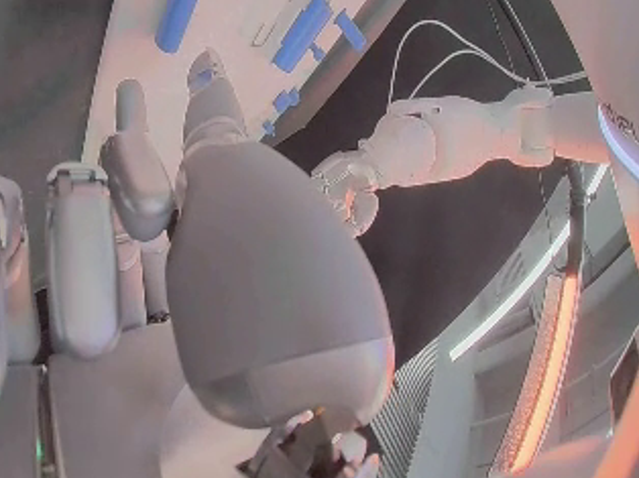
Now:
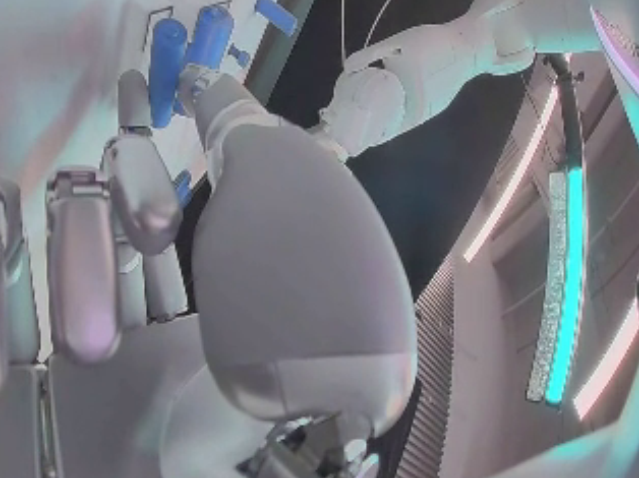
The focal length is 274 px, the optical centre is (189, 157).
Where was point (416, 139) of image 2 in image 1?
[432, 210]
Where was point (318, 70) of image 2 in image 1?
[359, 110]
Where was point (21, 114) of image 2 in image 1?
out of view
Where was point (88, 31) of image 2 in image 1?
out of view
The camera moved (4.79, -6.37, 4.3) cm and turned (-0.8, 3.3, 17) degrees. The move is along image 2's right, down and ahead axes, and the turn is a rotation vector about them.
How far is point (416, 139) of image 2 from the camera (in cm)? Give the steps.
Same point in image 1: (432, 210)
Lens distortion: too large to triangulate
Depth by eye ≈ 77.5 cm
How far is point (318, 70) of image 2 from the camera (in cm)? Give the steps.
Same point in image 1: (359, 110)
Lens distortion: too large to triangulate
Depth by eye ≈ 71.1 cm
